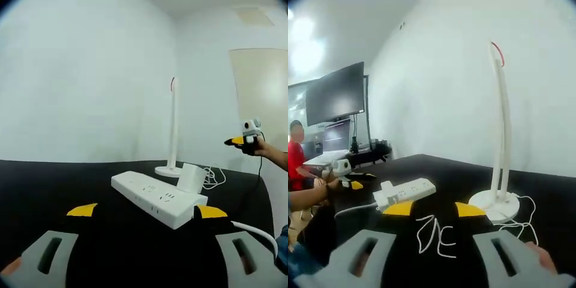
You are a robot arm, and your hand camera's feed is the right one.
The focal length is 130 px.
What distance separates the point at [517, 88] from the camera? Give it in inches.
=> 16.7
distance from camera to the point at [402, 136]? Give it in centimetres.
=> 131.0
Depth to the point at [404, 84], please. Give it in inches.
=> 45.2
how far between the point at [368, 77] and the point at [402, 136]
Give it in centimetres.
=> 213.1
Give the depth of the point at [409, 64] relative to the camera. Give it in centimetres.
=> 103.4
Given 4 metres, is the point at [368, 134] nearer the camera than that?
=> yes
